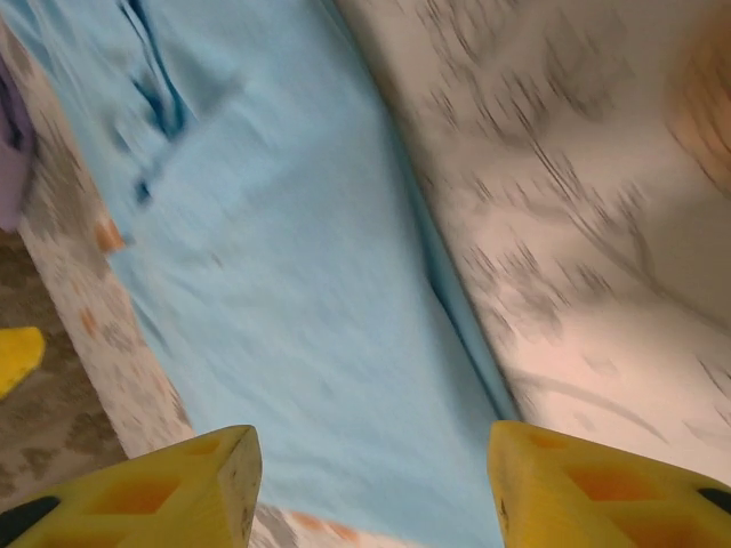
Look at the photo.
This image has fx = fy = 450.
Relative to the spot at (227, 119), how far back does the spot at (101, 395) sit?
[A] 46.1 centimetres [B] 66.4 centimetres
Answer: [A]
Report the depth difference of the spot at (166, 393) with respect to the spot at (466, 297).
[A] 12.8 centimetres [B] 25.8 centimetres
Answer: [B]
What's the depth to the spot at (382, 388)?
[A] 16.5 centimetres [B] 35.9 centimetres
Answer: [A]
